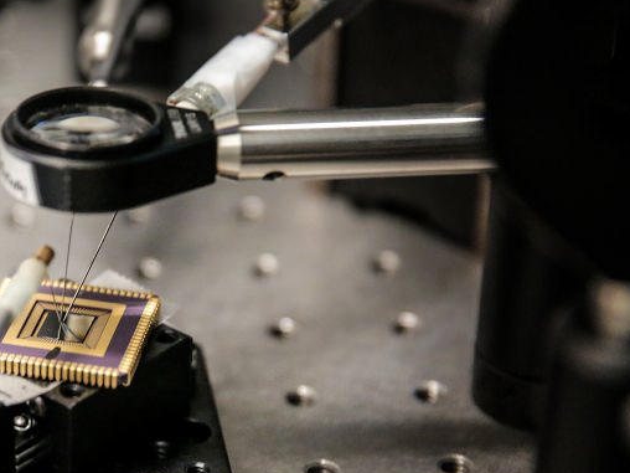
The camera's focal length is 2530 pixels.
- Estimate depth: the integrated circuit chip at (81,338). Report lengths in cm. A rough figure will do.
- about 47 cm
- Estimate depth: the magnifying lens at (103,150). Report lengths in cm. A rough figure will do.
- about 43 cm
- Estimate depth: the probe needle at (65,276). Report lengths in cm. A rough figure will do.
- about 48 cm
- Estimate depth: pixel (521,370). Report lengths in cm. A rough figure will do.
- about 51 cm
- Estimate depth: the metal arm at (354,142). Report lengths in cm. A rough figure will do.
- about 46 cm
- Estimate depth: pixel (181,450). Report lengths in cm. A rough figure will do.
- about 48 cm
